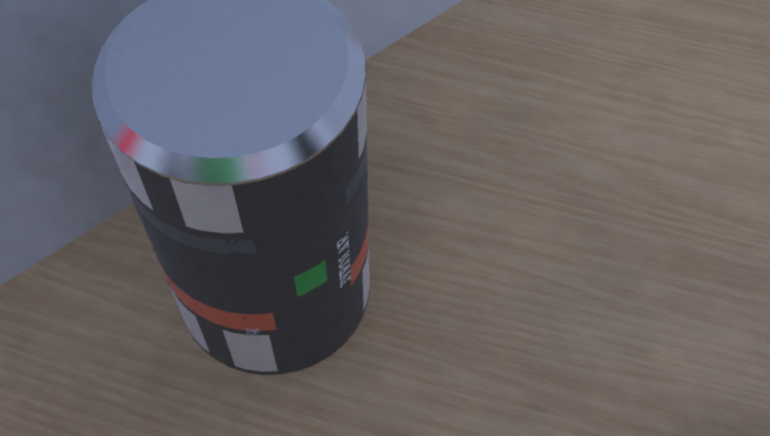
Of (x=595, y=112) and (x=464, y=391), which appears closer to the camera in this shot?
(x=464, y=391)

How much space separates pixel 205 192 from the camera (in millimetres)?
206

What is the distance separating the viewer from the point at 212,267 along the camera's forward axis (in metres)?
0.24

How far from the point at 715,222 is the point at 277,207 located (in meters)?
0.19

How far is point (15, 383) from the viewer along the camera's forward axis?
0.30 metres

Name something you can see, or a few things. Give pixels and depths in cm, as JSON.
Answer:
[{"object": "can", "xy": [246, 169], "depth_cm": 20.2}]

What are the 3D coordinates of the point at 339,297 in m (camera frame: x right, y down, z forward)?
(-0.014, 0.024, 0.274)

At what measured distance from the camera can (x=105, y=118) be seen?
0.689ft

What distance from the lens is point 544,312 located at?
316 millimetres

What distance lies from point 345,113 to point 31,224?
0.497ft

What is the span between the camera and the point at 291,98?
21.0cm

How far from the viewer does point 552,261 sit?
32.7 centimetres

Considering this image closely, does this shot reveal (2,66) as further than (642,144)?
No

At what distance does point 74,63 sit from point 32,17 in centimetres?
2.4

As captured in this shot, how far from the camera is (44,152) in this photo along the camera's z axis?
290 millimetres

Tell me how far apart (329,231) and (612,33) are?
20.3 cm

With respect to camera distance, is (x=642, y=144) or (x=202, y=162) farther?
(x=642, y=144)

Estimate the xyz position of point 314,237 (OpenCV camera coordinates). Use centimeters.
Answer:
(-1.8, 0.5, 23.5)
